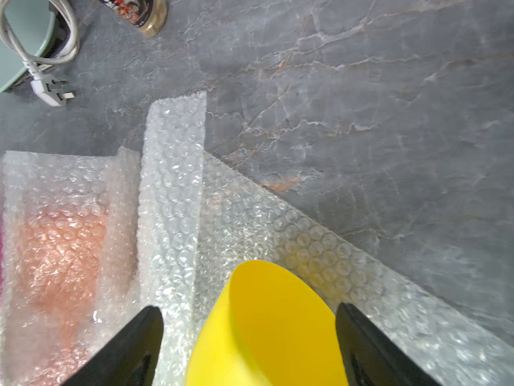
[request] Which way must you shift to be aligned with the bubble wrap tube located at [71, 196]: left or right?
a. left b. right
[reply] a. left
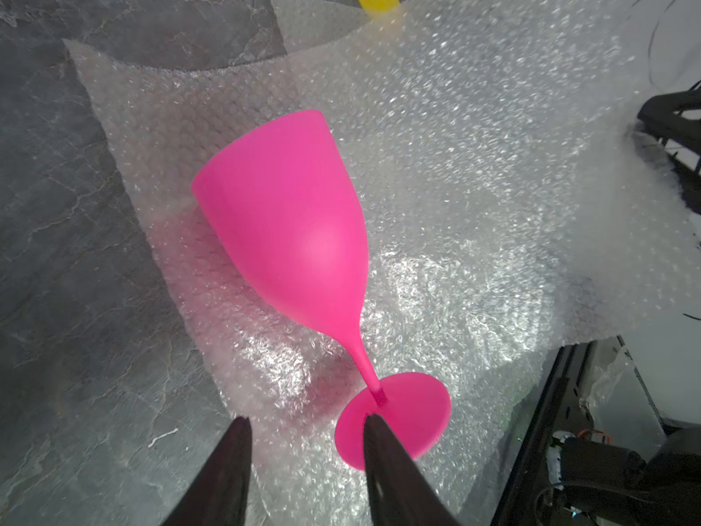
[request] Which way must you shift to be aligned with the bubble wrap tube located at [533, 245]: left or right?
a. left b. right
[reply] b. right
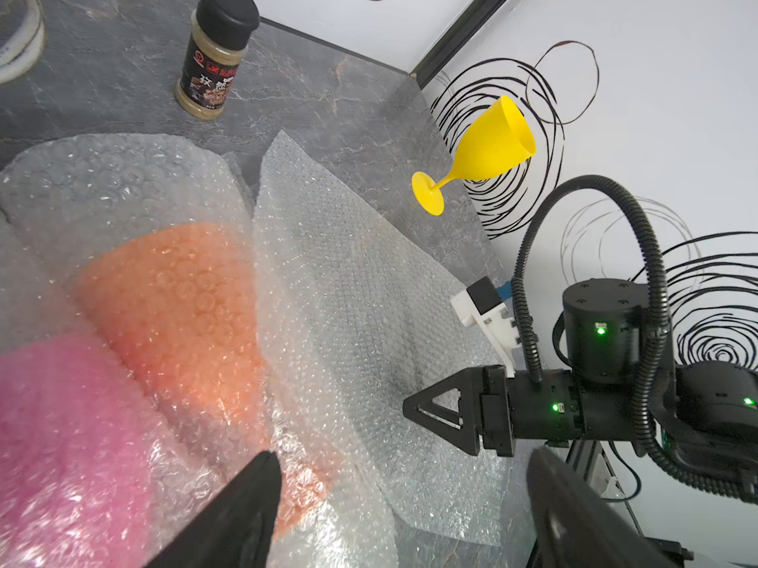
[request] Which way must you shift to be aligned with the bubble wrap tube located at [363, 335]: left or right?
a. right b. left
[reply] b. left
